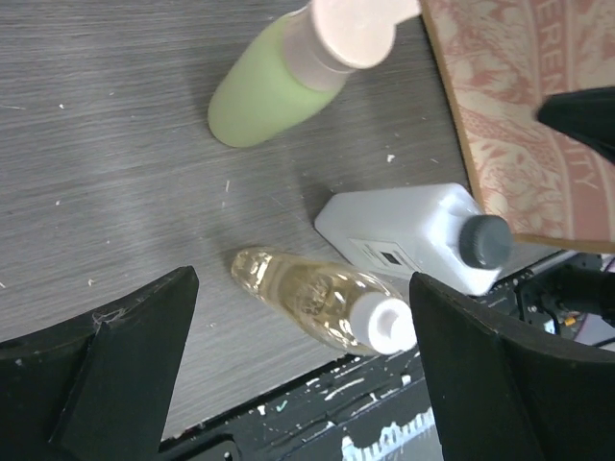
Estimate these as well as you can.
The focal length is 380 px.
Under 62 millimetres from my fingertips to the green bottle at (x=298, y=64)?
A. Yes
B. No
B. No
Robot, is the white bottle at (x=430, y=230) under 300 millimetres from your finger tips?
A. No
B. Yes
B. Yes
